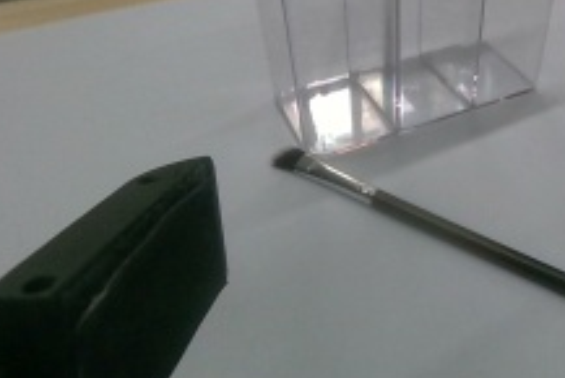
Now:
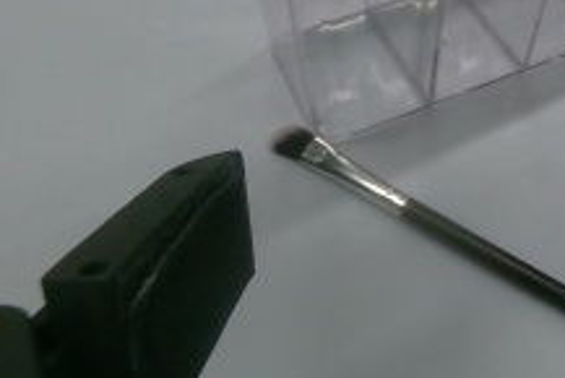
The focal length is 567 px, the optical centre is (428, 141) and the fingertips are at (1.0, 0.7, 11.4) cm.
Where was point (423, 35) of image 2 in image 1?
[388, 78]
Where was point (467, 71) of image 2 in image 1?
[426, 108]
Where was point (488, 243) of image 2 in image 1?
[446, 221]
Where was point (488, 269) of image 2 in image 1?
[449, 242]
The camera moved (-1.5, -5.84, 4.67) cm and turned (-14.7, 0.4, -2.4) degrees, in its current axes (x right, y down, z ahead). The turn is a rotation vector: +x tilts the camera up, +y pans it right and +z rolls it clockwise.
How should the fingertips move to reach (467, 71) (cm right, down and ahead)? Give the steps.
In image 1: (426, 108)
Lens distortion: small
With the camera's turn undone = (426, 108) rotated by (14.7, -0.4, 2.4) degrees = (426, -44)
Shift in y = -44 − 71 = -115 px
Pixels from centre = -44 − 141 = -185 px
Depth = (focal length × move down − pixels from centre × move ahead) / shift = (567 × (-5.84) − (-185) × 4.67) / (-115) = (-3311.28 − (-863.95)) / (-115) = -2447.33 / (-115) = 21.3 cm
Right of the camera = (x − centre x) × depth / focal length = (467 − 428) × 21.3 / 567 = 1.5 cm
Down from the camera = (y − centre y) × depth / focal length = (71 − 141) × 21.3 / 567 = -2.6 cm
From the fingertips = (right, down, depth) − fingertips = (1.5, -2.6, 21.3) − (1.0, 0.7, 11.4) = (0.5, -3.3, 9.9) cm
Between the fingers? no
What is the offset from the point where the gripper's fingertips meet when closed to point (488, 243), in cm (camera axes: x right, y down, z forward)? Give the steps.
In image 1: (446, 221)
Lens distortion: small
With the camera's turn undone = (446, 221) rotated by (14.7, -0.4, 2.4) degrees = (442, 75)
Shift in y = 75 − 243 = -168 px
Pixels from centre = 75 − 141 = -66 px
Depth = (focal length × move down − pixels from centre × move ahead) / shift = (567 × (-5.84) − (-66) × 4.67) / (-168) = (-3311.28 − (-308.22)) / (-168) = -3003.06 / (-168) = 17.9 cm
Right of the camera = (x − centre x) × depth / focal length = (488 − 428) × 17.9 / 567 = 1.9 cm
Down from the camera = (y − centre y) × depth / focal length = (243 − 141) × 17.9 / 567 = 3.2 cm
From the fingertips = (right, down, depth) − fingertips = (1.9, 3.2, 17.9) − (1.0, 0.7, 11.4) = (0.9, 2.5, 6.5) cm
Between the fingers? no
